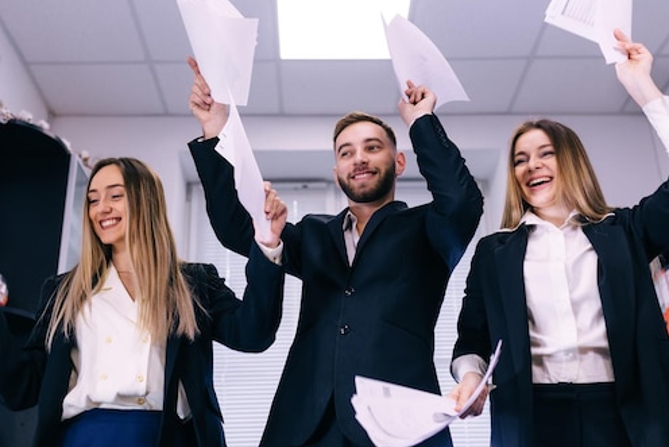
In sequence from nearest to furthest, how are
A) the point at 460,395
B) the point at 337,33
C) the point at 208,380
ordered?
1. the point at 460,395
2. the point at 208,380
3. the point at 337,33

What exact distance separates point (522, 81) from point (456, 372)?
2479mm

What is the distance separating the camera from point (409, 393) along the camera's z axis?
4.30 ft

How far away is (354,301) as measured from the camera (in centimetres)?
168

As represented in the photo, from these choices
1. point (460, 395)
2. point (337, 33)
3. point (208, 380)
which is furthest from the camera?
point (337, 33)

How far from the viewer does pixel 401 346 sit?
1.61 m

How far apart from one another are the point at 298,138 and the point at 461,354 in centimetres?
249

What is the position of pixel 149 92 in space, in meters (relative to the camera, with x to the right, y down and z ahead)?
(-0.89, -0.63, 3.90)

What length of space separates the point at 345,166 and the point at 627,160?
261cm

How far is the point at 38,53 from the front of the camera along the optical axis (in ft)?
11.8

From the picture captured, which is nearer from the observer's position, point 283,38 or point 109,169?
point 109,169

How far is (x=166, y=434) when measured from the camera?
1646 millimetres

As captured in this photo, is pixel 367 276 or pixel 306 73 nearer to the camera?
pixel 367 276

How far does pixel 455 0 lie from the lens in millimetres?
3322

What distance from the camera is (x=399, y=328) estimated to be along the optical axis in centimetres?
164

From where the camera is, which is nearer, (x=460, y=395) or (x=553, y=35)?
(x=460, y=395)

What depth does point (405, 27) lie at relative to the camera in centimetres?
172

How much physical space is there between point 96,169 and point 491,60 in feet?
7.24

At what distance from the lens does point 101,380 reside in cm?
170

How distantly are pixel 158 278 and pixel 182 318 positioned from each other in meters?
0.13

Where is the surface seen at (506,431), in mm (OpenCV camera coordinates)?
(318, 384, 1527)

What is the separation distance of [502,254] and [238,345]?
61 centimetres

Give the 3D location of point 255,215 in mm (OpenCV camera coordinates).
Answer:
(-157, -16, 1624)
